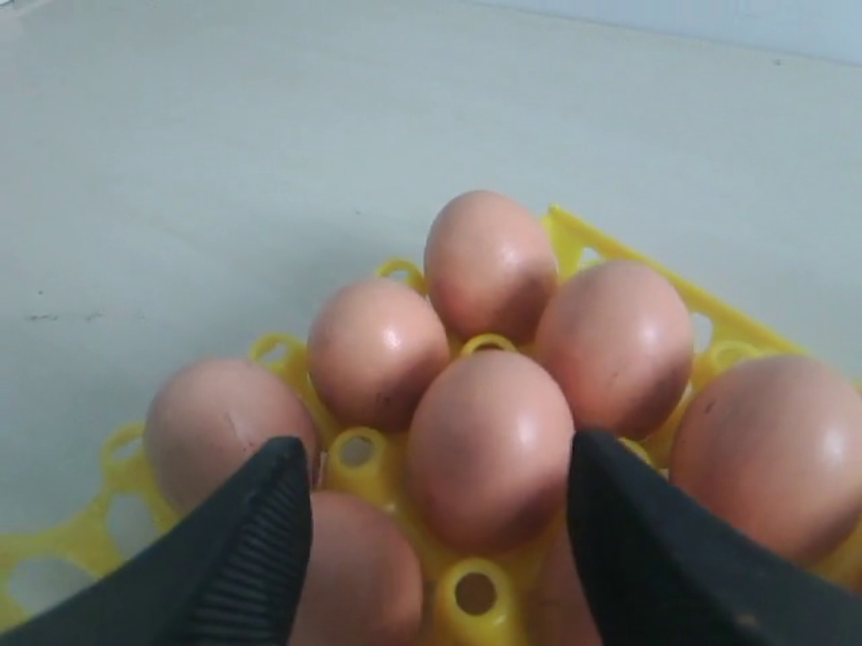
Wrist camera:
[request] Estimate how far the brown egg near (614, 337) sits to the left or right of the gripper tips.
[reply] Right: 4.6cm.
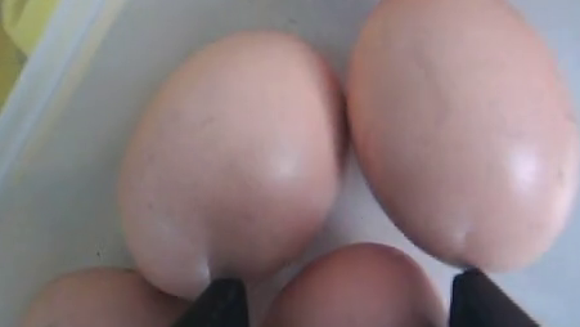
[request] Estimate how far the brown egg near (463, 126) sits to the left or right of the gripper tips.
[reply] Right: 1.9cm.
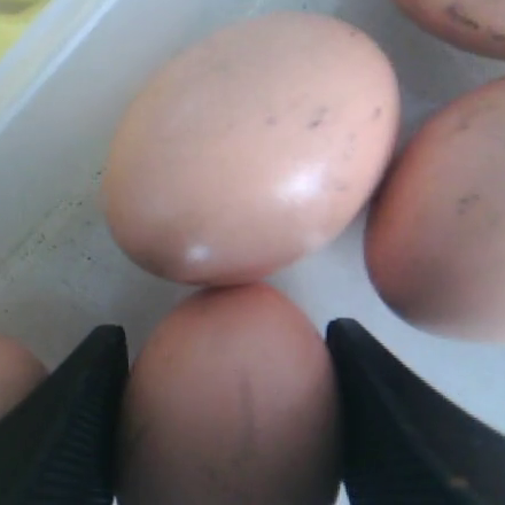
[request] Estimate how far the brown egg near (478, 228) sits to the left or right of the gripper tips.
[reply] Right: 3.8cm.
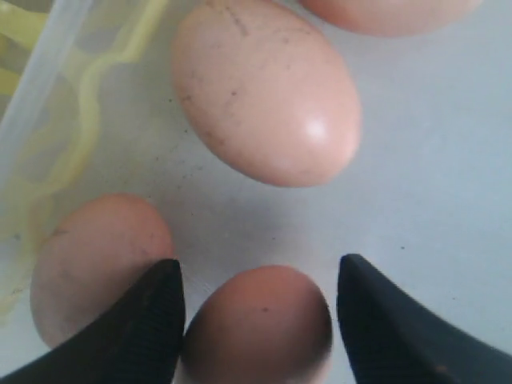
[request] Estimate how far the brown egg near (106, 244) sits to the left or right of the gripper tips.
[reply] Left: 4.6cm.
